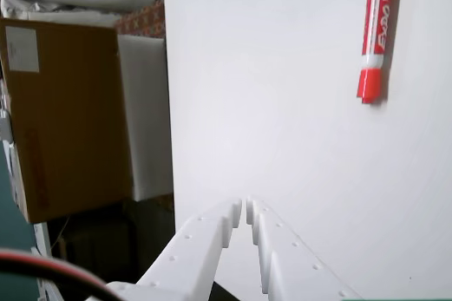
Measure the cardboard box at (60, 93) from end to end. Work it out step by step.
True span: about 43.2 cm
Edges: (48, 23), (82, 210)
Apparent span = sqrt((82 - 48)^2 + (210 - 23)^2) = 190 px
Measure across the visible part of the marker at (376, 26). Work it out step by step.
True span: about 1.7 cm
Edges: (365, 25), (387, 27)
Apparent span = sqrt((387 - 365)^2 + (27 - 25)^2) = 22 px
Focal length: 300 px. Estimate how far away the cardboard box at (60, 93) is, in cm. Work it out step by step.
Depth = focal length * true span / apparent span = 300 * 43.2 / 190 = 68.2 cm
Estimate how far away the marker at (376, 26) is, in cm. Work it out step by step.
Depth = focal length * true span / apparent span = 300 * 1.7 / 22 = 23.2 cm
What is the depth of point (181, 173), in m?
0.555
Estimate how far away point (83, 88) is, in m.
0.702
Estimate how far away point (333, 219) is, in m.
0.319
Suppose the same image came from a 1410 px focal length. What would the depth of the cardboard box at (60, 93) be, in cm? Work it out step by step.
Depth = focal length * true span / apparent span = 1410 * 43.2 / 190 = 320.6 cm
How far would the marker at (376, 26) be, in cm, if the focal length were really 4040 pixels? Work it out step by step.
Depth = focal length * true span / apparent span = 4040 * 1.7 / 22 = 312.2 cm
